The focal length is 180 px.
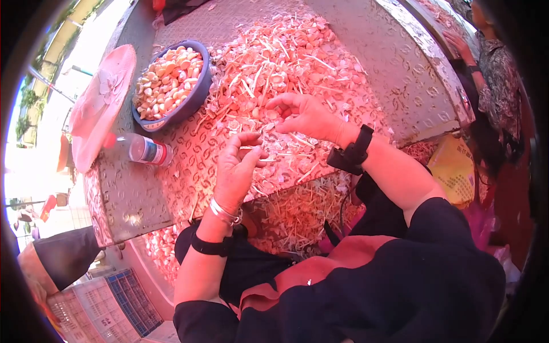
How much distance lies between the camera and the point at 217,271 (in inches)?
9.89

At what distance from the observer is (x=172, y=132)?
457 mm

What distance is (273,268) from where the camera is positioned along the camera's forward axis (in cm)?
41.6

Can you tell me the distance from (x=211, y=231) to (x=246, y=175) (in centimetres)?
9.9

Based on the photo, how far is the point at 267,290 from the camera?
0.28 m

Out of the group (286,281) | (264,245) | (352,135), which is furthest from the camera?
(264,245)

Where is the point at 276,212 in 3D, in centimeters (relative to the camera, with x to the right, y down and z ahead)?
(1.2, 13.9, 70.0)

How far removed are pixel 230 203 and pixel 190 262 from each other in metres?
0.12

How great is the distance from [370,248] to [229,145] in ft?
0.90

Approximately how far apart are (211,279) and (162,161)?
0.34m

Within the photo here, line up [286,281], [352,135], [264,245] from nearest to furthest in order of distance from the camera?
1. [352,135]
2. [286,281]
3. [264,245]

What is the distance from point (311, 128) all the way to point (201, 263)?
269mm

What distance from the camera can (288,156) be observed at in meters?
0.40

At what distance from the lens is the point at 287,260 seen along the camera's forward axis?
43.8cm

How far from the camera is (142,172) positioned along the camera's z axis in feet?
1.25

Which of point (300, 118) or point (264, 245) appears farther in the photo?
point (264, 245)

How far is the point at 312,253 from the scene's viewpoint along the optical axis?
2.350 ft

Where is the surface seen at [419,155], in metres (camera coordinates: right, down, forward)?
(0.734, -0.114, 0.650)

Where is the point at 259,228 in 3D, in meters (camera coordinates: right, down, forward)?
(-0.063, 0.221, 0.752)

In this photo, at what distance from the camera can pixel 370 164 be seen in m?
0.25

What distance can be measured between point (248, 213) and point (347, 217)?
0.43 meters

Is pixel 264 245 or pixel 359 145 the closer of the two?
pixel 359 145

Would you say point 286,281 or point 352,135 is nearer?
point 352,135
